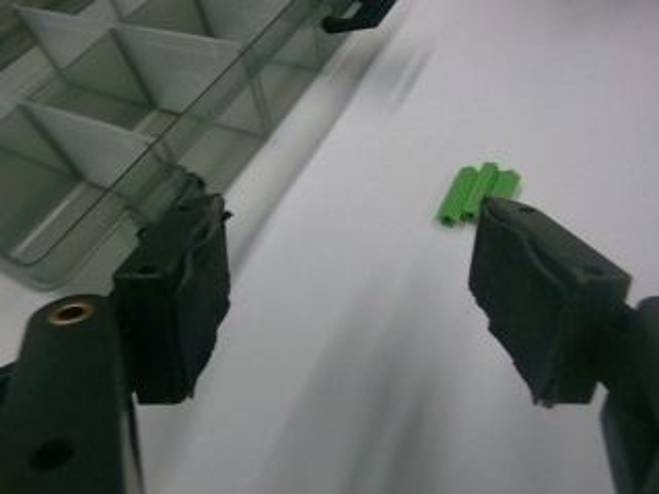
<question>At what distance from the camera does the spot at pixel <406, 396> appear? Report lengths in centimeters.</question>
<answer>12.3</answer>
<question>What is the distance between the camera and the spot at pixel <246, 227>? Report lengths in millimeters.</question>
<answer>163</answer>
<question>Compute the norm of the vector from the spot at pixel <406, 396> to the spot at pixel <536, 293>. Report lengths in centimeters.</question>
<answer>5.6</answer>
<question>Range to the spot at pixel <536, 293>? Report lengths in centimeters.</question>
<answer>8.0</answer>
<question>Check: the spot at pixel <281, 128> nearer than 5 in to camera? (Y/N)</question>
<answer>N</answer>
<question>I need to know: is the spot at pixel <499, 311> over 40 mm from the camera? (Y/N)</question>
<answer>Y</answer>
